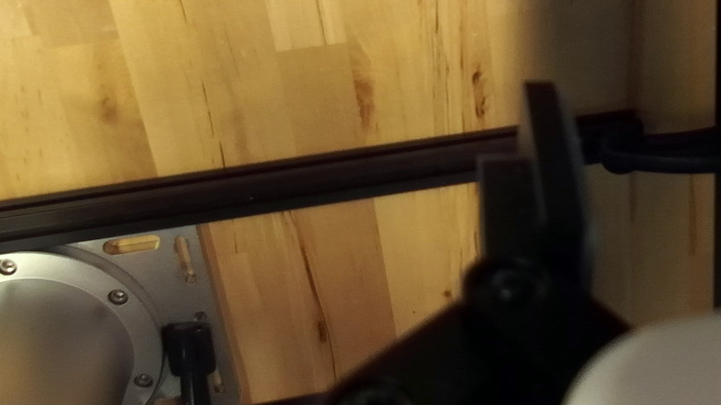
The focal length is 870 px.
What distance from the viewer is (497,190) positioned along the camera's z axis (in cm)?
12.6

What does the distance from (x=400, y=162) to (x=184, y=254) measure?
12.5 cm

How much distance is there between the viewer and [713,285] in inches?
20.18

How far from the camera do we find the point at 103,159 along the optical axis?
1.500ft

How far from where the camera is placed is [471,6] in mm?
424

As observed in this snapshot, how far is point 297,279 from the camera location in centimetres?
49.3

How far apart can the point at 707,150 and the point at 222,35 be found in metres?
0.24

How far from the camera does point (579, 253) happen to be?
4.25 inches

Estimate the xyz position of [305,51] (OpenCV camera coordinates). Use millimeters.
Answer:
(-26, -75, 433)

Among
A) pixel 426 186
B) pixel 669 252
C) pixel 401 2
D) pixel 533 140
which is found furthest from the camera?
pixel 669 252

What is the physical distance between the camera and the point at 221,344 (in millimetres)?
512

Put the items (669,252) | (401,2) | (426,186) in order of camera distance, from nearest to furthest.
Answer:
(401,2)
(426,186)
(669,252)

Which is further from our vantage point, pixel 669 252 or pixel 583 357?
pixel 669 252

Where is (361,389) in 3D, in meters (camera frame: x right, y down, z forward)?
(0.000, 0.020, 0.097)

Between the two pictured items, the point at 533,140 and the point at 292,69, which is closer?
the point at 533,140

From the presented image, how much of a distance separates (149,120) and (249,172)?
2.20 inches

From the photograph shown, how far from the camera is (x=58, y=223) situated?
1.535ft

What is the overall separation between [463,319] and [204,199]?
37.0cm

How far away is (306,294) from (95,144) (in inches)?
5.43

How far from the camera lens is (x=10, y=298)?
0.45 metres

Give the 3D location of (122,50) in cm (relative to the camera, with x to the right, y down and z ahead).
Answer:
(-11.3, -7.4, 43.1)

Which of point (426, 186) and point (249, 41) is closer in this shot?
point (249, 41)

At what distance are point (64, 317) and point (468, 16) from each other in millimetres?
243
